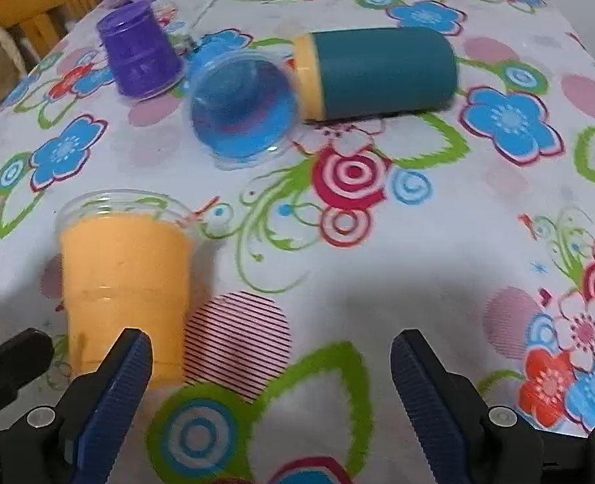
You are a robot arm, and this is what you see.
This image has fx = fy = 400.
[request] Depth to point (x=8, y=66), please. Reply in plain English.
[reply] The scene depth at point (x=8, y=66) is 0.657 m.
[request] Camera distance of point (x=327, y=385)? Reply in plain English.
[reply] Along the camera's viewing axis, point (x=327, y=385) is 0.179 m out.
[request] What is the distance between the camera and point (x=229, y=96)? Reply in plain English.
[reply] Seen from the camera, point (x=229, y=96) lies at a depth of 0.273 m.
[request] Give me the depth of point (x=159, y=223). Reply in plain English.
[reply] Point (x=159, y=223) lies at roughly 0.177 m from the camera.
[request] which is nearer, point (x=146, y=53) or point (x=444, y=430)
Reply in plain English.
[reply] Of point (x=146, y=53) and point (x=444, y=430), nearest the camera position is point (x=444, y=430).
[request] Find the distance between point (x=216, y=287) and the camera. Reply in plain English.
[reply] The distance between the camera and point (x=216, y=287) comes out to 0.216 m.
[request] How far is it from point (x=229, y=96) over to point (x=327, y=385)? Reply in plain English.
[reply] Point (x=229, y=96) and point (x=327, y=385) are 0.205 m apart.
